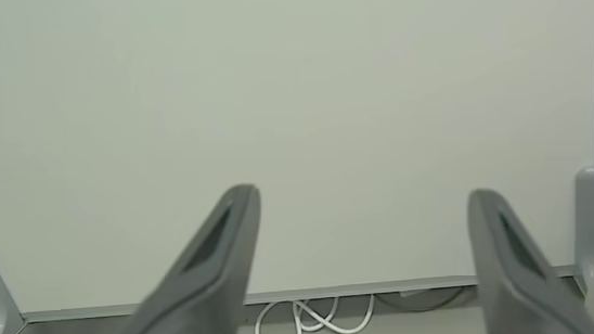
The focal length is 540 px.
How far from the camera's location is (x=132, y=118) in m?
0.771

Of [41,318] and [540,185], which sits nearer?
[540,185]

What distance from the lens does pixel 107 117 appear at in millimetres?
778

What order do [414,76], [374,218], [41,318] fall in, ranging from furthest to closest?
[41,318], [374,218], [414,76]

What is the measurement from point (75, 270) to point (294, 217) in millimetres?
385

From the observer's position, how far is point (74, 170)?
82.7 centimetres

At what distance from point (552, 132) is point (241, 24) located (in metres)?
0.430

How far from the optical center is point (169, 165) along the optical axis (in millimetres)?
794

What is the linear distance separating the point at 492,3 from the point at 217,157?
1.388 ft

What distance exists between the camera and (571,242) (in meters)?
0.734

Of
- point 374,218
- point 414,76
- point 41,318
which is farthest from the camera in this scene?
point 41,318

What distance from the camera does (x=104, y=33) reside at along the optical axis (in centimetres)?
72.5

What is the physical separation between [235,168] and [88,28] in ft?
0.857

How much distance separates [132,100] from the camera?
2.491ft

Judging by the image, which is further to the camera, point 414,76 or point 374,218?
point 374,218

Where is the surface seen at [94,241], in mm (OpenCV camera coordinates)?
(-315, 118, 878)

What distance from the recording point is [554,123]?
0.664 m

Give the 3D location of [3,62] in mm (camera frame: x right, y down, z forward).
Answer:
(-394, -141, 771)

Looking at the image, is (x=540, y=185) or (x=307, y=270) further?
(x=307, y=270)

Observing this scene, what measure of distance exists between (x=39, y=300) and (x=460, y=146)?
2.460 ft

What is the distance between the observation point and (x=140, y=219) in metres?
0.844

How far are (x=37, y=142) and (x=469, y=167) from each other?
0.620 m

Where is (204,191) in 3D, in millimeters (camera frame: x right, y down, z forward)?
(-134, 36, 802)
